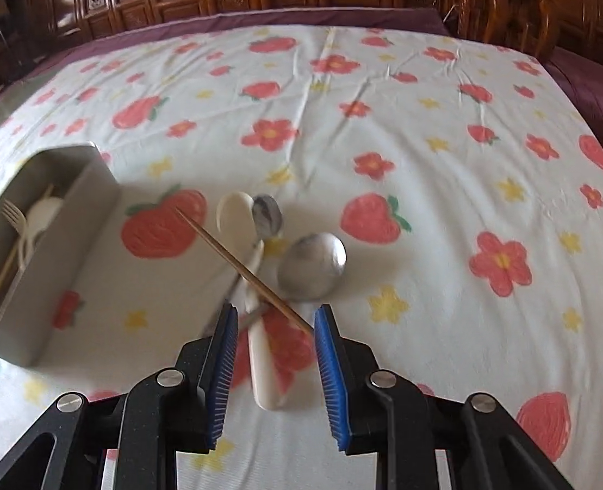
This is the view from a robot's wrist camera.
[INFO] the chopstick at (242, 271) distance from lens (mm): 227
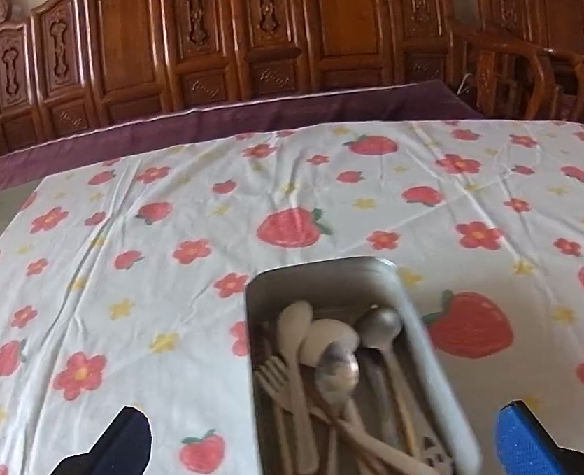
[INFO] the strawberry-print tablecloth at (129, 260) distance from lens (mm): 475
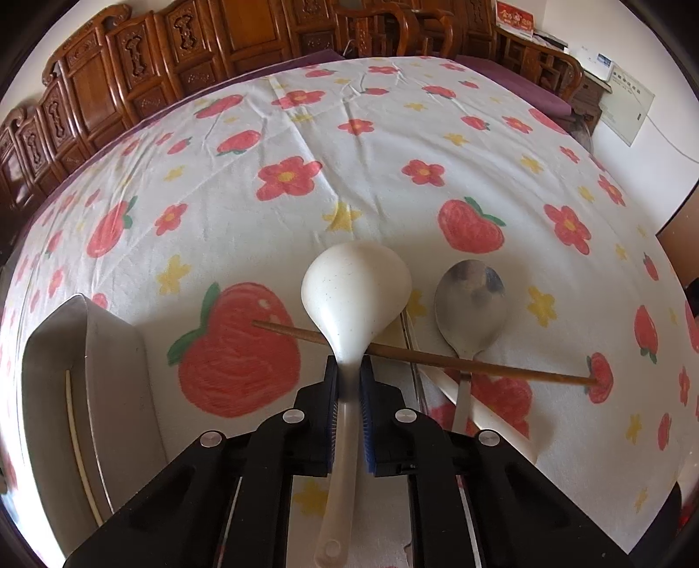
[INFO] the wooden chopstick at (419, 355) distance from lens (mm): 123
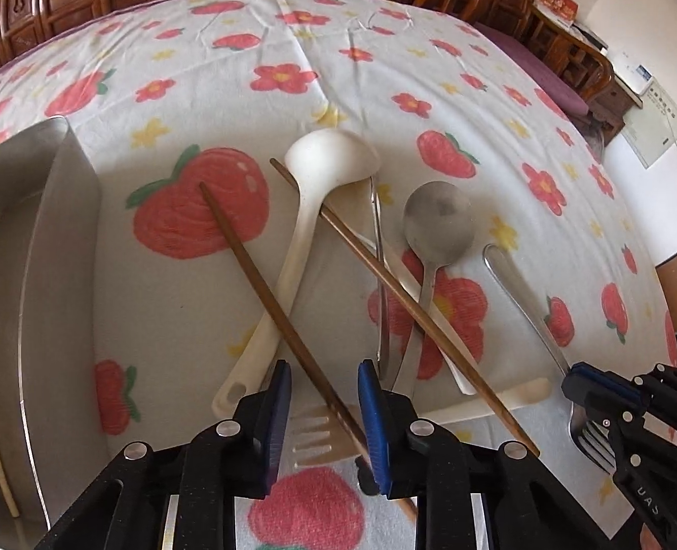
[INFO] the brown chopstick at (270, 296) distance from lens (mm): 138
